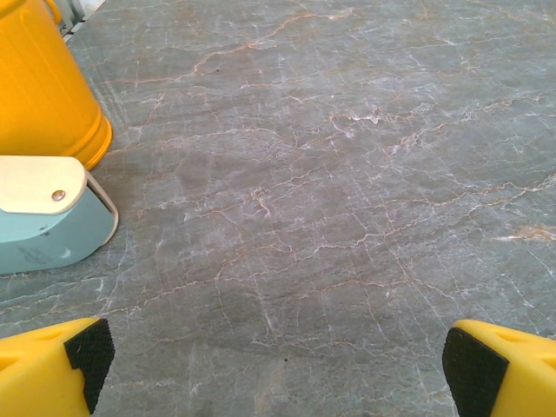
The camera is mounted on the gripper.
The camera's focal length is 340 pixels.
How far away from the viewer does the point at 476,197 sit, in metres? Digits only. 0.203
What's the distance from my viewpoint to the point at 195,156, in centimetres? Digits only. 23.4
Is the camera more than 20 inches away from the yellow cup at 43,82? No.
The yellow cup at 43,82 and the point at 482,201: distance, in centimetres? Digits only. 25.8
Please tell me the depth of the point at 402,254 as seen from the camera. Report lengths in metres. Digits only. 0.182
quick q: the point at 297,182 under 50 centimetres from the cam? Yes.
